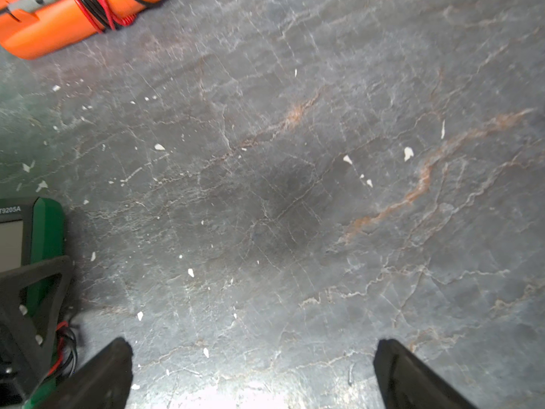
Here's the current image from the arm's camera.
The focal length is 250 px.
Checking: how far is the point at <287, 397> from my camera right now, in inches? 7.2 in
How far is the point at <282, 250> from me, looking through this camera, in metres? 0.199 m
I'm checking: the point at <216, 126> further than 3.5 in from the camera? Yes
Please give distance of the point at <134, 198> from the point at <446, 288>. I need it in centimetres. 25.0 cm
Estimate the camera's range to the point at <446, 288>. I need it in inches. 7.5 in
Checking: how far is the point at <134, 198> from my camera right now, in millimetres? 209 mm
